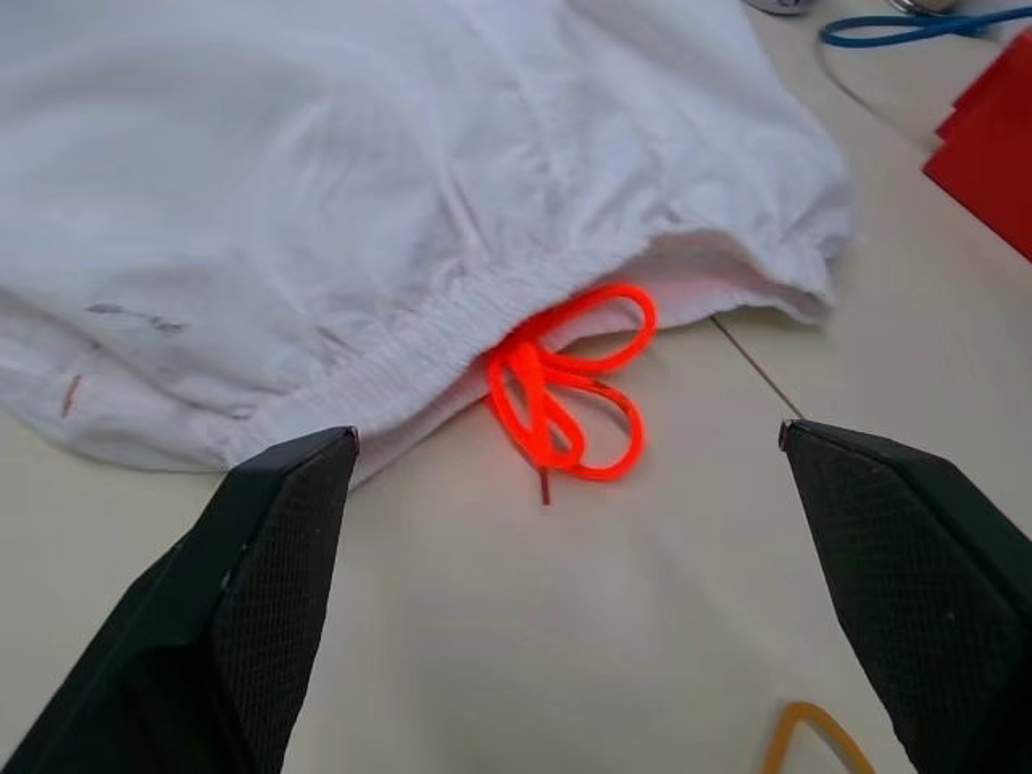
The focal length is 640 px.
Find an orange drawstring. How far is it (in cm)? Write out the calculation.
Position in the image: (536, 370)
Edges: (551, 308), (627, 472)
Size in pixels = sqrt((627 - 551)^2 + (472 - 308)^2) = 181 px
Real size ≈ 6.0 cm
Distance from the camera = focal length * real size / size in pixels = 640 * 6.0 / 181 = 21.2 cm
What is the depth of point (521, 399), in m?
0.210
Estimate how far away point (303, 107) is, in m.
0.230
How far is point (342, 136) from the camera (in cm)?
22.9
